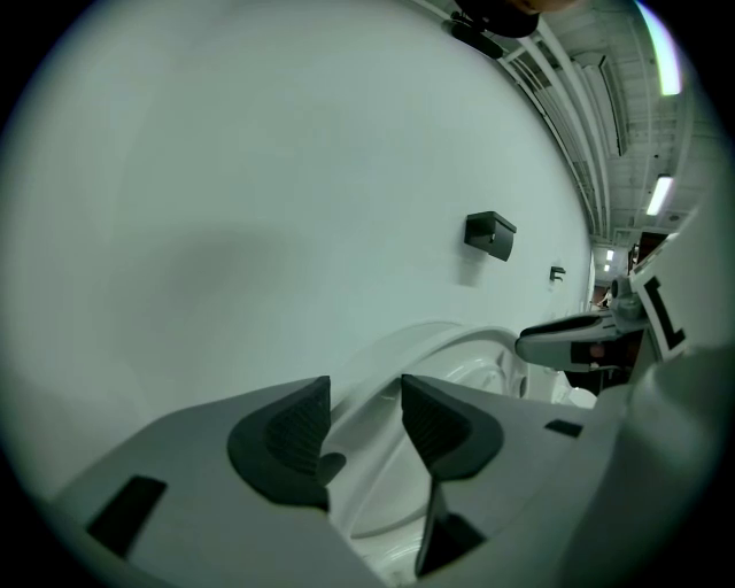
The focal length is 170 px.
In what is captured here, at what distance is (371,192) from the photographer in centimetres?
39.9

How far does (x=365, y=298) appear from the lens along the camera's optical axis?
44.5 centimetres

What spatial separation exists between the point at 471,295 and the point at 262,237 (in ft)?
2.26

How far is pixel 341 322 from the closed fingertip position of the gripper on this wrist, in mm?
333

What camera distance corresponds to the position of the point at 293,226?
1.171 ft

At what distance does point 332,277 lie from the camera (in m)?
0.41

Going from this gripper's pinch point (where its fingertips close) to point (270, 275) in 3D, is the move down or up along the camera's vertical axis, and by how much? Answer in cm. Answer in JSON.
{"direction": "up", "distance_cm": 9.4}

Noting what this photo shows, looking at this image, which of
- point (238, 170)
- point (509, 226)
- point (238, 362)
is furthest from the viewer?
point (509, 226)

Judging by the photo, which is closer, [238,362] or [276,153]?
[276,153]

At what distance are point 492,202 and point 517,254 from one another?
31.8 centimetres

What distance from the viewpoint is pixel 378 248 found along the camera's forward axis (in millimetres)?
434

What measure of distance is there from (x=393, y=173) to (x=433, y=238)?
0.714 feet

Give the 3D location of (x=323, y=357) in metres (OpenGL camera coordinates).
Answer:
(-0.110, -0.172, -0.435)

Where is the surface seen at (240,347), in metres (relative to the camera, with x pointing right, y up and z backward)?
(-0.304, -0.134, -0.359)

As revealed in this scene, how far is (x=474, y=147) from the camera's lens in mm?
484

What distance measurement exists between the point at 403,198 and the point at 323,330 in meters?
0.41

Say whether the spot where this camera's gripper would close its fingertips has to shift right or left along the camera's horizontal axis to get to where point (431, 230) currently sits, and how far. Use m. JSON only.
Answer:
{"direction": "right", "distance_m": 0.190}

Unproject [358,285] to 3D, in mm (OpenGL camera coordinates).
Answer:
(-15, 19, -433)

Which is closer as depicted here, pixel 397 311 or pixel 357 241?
pixel 357 241

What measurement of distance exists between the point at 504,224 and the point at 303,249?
0.61 metres

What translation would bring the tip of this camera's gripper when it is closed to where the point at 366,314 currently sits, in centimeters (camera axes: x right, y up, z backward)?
(-0.2, -0.3, -34.5)

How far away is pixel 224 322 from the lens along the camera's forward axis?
0.34 meters

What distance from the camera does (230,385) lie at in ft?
1.18

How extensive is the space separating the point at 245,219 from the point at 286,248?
0.377ft

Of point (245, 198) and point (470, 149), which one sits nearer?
point (245, 198)

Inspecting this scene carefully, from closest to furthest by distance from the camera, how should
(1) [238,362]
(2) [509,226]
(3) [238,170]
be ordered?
1. (3) [238,170]
2. (1) [238,362]
3. (2) [509,226]

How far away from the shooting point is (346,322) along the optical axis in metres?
0.44
